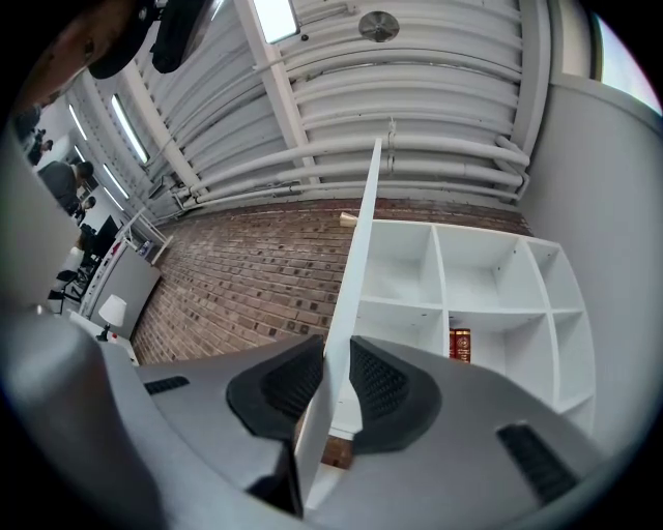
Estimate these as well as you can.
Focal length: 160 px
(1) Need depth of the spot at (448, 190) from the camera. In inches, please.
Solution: The camera is 38.0 inches from the spot at (448, 190).
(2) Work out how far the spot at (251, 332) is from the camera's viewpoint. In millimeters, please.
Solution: 722 millimeters.
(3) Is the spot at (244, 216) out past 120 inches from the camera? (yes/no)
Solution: No
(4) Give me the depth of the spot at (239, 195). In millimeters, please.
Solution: Maybe 1442 millimeters.
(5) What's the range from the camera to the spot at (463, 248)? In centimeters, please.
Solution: The spot at (463, 248) sits about 54.1 centimeters away.
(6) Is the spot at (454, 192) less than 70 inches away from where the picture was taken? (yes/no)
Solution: Yes
